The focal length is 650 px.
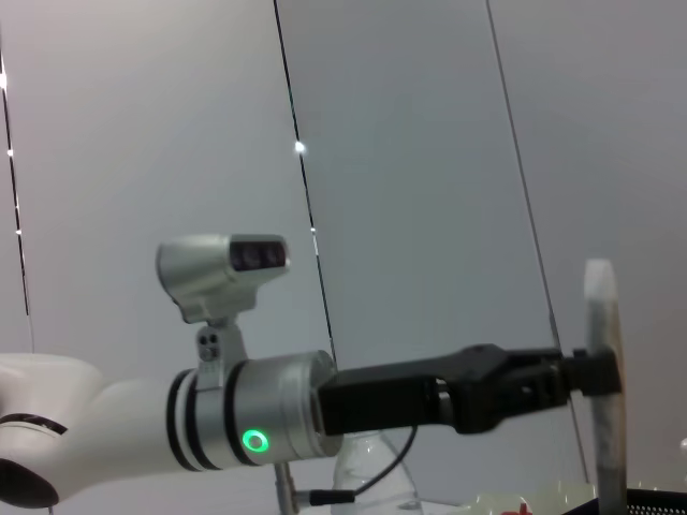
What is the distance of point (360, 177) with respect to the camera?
3.000 feet

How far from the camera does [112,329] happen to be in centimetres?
83.5

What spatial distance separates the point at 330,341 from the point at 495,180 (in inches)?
15.40

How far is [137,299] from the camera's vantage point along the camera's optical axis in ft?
2.813

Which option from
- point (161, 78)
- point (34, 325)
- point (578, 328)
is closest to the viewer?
point (578, 328)

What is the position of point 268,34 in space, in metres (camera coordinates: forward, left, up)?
(1.040, 0.131, 0.357)

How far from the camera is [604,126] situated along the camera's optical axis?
616mm

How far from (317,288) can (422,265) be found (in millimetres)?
225

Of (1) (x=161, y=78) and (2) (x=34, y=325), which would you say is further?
(1) (x=161, y=78)

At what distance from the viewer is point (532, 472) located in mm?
712

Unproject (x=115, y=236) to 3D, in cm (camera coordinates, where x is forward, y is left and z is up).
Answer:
(85.8, 30.9, 2.9)

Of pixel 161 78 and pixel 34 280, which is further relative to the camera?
pixel 161 78

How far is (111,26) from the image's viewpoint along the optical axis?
2.988 ft

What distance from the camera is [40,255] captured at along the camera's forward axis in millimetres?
808

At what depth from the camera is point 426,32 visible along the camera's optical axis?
79.7cm

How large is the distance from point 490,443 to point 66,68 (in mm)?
721

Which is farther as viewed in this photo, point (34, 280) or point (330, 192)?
point (330, 192)

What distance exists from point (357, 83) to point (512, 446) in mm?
517

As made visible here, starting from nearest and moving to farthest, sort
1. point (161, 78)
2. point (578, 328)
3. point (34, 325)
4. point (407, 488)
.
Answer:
point (407, 488), point (578, 328), point (34, 325), point (161, 78)

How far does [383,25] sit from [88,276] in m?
0.501

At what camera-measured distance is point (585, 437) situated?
656mm

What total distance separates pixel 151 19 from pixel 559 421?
765mm

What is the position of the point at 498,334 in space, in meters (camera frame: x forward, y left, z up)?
(0.736, -0.167, -0.085)
